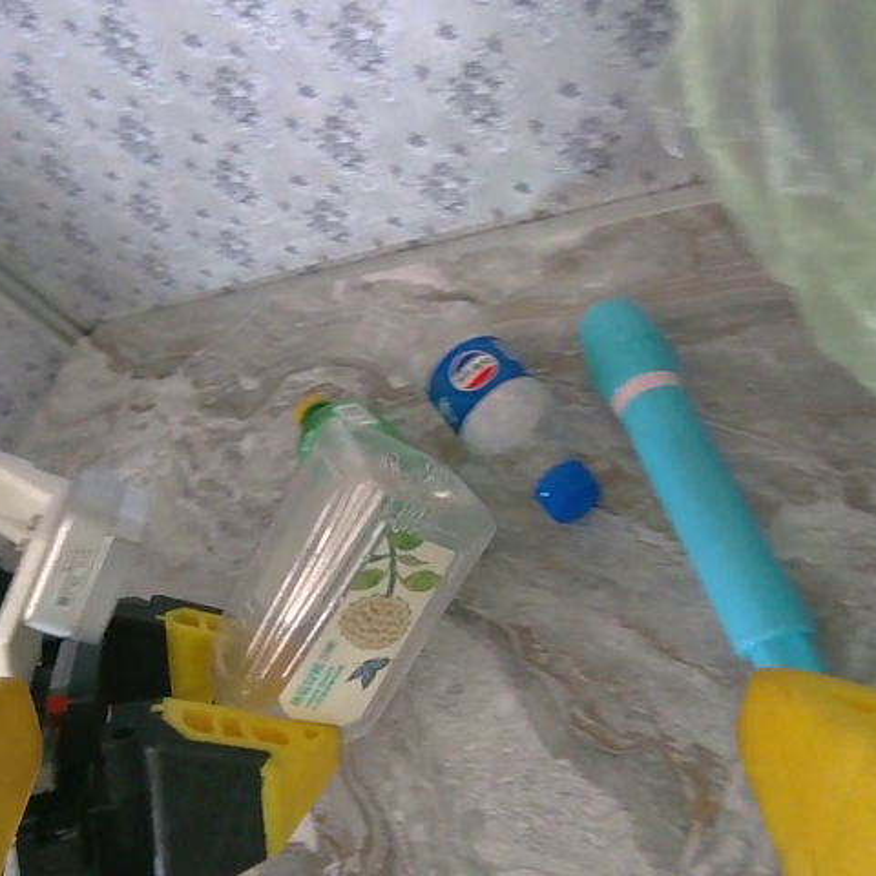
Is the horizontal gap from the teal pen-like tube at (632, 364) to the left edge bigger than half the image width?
yes
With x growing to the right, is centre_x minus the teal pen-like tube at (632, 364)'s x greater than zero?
no
